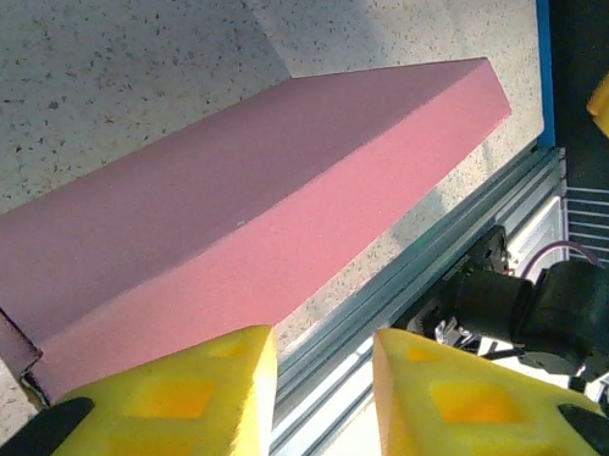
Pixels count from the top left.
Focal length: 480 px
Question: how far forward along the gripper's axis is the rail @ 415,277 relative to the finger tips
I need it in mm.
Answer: About 274 mm.

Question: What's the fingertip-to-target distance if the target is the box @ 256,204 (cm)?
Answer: Estimated at 4.9 cm.

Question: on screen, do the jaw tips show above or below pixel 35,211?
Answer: In the image, the jaw tips are below pixel 35,211.

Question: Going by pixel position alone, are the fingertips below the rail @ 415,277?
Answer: Yes.

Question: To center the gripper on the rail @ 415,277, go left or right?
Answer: Should be right.

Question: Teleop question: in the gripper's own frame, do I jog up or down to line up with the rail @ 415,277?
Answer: Move down.

